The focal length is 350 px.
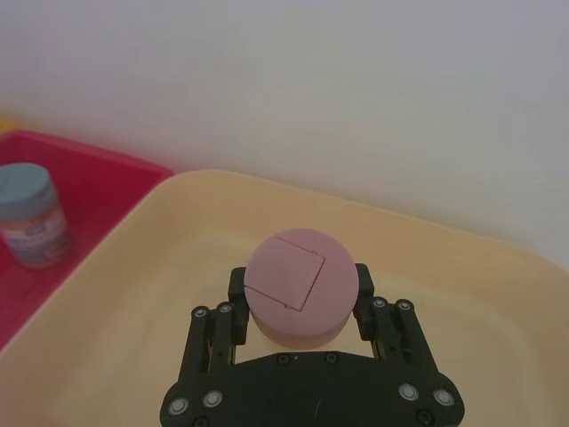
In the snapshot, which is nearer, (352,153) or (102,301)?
(102,301)

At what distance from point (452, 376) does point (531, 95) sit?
0.212 metres

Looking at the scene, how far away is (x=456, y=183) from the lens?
0.960ft

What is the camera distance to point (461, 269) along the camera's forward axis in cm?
29.4

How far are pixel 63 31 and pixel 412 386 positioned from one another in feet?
1.264

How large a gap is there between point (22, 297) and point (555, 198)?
0.433 meters

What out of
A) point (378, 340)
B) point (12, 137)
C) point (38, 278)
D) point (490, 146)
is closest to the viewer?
point (378, 340)

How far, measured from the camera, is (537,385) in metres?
0.267

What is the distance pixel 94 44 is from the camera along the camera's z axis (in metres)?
0.314

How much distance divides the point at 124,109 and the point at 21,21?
0.113 metres

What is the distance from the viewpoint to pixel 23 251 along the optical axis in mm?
277

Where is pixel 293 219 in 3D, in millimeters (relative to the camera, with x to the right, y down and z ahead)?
(7, 5, 313)

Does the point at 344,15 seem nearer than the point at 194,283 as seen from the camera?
Yes

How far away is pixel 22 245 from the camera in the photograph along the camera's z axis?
0.273m

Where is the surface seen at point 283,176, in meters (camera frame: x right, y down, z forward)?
(-0.003, -0.035, 0.336)

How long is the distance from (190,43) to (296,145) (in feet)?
0.398

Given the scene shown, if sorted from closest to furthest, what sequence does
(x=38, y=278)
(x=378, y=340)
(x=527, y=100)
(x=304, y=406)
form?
(x=304, y=406) → (x=378, y=340) → (x=527, y=100) → (x=38, y=278)

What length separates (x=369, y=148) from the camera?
0.294 m

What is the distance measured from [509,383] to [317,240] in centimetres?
22.4

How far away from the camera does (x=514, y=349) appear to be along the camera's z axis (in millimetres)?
289

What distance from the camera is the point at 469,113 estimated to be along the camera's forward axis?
0.253 metres

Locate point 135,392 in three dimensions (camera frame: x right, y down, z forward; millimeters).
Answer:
(-104, 124, 238)

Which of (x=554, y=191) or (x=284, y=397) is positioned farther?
(x=554, y=191)
